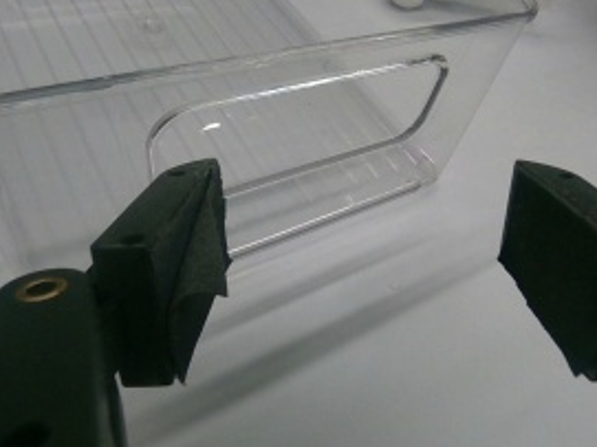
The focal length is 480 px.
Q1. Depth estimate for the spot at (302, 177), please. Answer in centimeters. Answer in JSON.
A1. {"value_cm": 18.8}

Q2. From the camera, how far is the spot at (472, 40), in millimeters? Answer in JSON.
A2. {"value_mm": 134}

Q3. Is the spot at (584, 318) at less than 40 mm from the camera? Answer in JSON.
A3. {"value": false}

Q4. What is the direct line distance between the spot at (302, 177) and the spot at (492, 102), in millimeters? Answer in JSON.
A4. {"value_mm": 123}

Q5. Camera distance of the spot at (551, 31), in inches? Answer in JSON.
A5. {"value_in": 12.1}

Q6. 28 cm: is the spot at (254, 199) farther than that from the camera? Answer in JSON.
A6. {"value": false}

